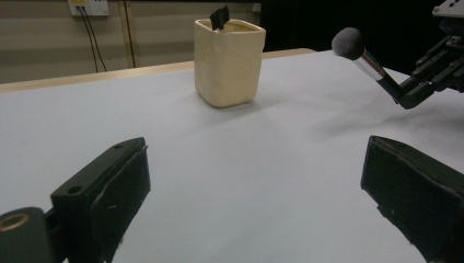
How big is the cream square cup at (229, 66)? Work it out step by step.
Physical size ≈ 13.4 cm
Opposite edges: (229, 20), (229, 105)
Size in the image = 105 - 20 = 85 px
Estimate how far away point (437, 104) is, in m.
0.432
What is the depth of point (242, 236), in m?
0.186
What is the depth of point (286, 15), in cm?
140.1
